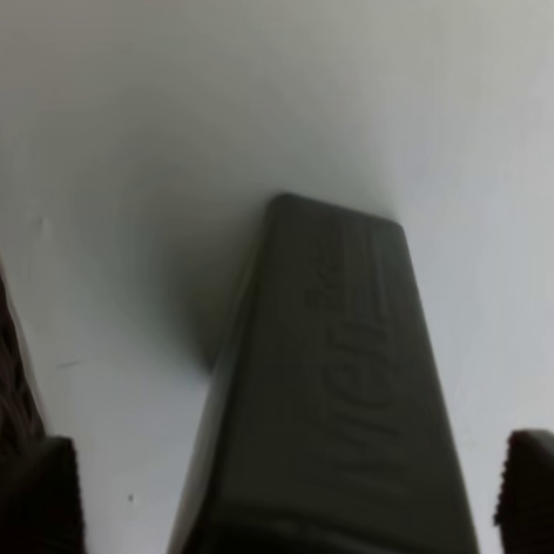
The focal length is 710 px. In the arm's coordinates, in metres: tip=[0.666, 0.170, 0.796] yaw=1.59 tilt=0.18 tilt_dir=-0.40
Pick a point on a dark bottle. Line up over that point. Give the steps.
Dark bottle: pixel (332, 389)
Going straight down, the gripper lands at: (297, 278)
Offset right in the image ≈ 0.007 m
Offset up in the image ≈ 0.024 m (as if seen from straight overhead; perspective puts the point's pixel below the landing spot)
Image right, in the arm's axes = (cos(yaw), sin(yaw)) = (cos(1.59), sin(1.59)) = (-0.019, 1.000)
Image up, in the arm's axes = (-sin(yaw), cos(yaw)) = (-1.000, -0.019)
Move = offset right × image right + offset up × image up = 0.007 × (-0.019, 1.000) + 0.024 × (-1.000, -0.019) = (-0.024, 0.007) m
Target = tip + move = (0.666, 0.170) + (-0.024, 0.007) = (0.642, 0.177) m
Distance to move = √((-0.024)² + 0.007²) = 0.025 m
Lined up to begin with (within 0.02 m)? 0.025 ≥ 0.02, so no
